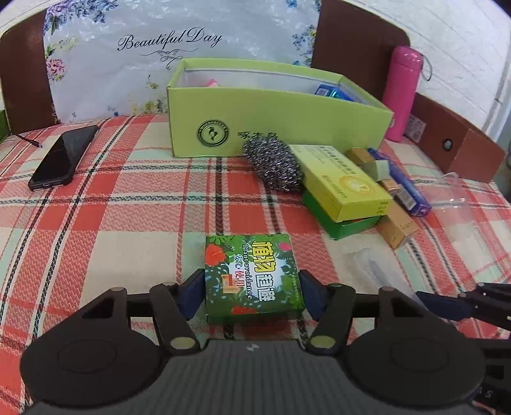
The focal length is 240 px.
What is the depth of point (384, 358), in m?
0.049
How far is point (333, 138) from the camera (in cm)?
27.6
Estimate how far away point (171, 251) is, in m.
0.182
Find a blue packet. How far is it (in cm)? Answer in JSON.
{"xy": [329, 91], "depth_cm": 31.4}
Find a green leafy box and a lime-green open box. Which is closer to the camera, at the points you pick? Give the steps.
Green leafy box: pixel (252, 275), depth ~ 13.8 cm
Lime-green open box: pixel (271, 121), depth ~ 24.9 cm
Depths: 13.8 < 24.9
Answer: green leafy box
